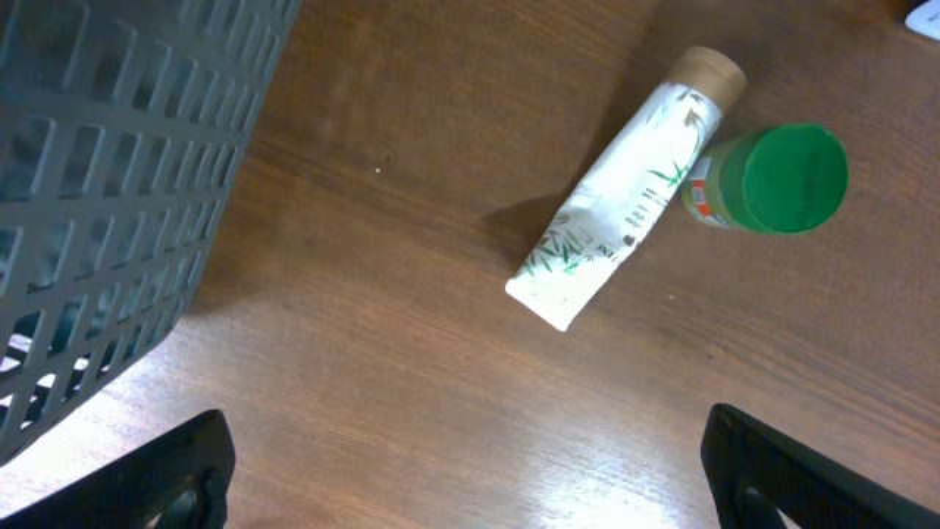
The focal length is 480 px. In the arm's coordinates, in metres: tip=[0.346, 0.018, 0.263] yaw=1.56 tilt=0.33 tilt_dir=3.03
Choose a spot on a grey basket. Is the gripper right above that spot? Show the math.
Grey basket: at (135, 78)
Spot straight below the gripper: (456, 264)
Error right in the image ~ -0.123 m
Error up in the image ~ 0.092 m
Image right, in the arm's axes = (cos(yaw), sin(yaw)) = (cos(1.56), sin(1.56)) = (0.011, 1.000)
Image up, in the arm's axes = (-sin(yaw), cos(yaw)) = (-1.000, 0.011)
Move = error right * image right + error up * image up = -0.123 * (0.011, 1.000) + 0.092 * (-1.000, 0.011) = (-0.093, -0.122) m
New position = tip + move = (0.346, 0.018) + (-0.093, -0.122) = (0.253, -0.104) m
Distance to move = sqrt((-0.093)**2 + (-0.122)**2) = 0.153 m
Lined up (within 0.02 m)? 0.153 >= 0.02, so no
